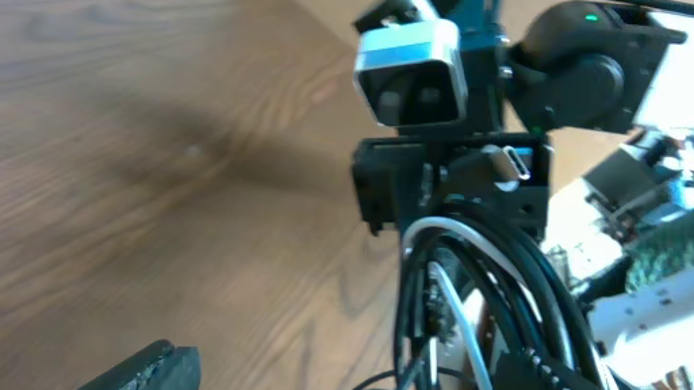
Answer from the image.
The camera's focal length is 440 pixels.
Between point 693,75 and point 509,371, which is at greater depth?
Answer:
Point 693,75.
Which would the camera see as farther away: point 219,348 or point 566,25?
Answer:
Point 219,348.
Need the closer of point 330,65 and point 315,232 to the camera.
Answer:
Point 315,232.
